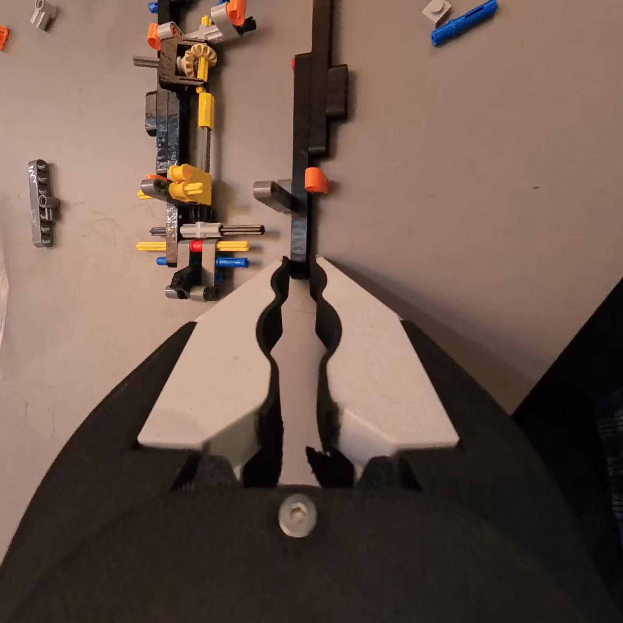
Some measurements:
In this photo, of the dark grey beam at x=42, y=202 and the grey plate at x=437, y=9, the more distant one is the dark grey beam.
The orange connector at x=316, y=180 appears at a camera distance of 135 millimetres.
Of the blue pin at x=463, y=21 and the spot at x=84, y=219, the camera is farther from the spot at x=84, y=219.
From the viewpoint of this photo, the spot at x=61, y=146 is 191 millimetres away.
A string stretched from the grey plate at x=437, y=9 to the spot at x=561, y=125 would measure 68 millimetres.
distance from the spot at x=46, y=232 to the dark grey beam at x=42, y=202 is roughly 18 millimetres
